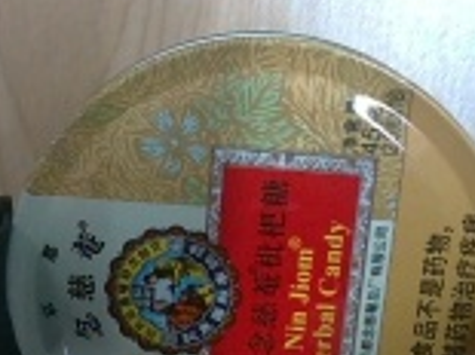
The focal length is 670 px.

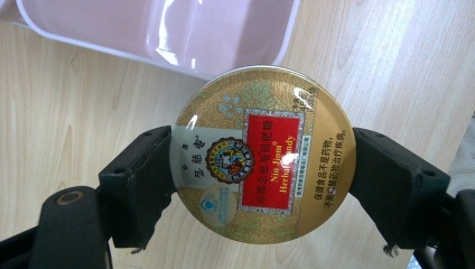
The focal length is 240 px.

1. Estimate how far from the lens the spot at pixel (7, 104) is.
About 30.9 centimetres
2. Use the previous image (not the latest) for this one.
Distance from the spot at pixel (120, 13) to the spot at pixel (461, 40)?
About 5.9 centimetres
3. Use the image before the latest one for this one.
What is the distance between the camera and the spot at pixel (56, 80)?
About 11.7 centimetres
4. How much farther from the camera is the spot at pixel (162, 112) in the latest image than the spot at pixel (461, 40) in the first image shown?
15.9 centimetres
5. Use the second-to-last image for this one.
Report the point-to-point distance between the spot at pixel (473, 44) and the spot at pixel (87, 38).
About 6.7 centimetres
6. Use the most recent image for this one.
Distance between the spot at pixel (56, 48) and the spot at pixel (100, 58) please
About 5.9 centimetres
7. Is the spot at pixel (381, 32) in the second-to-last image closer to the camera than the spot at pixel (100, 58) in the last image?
Yes
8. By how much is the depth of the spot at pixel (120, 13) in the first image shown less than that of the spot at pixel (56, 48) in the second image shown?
17.1 centimetres
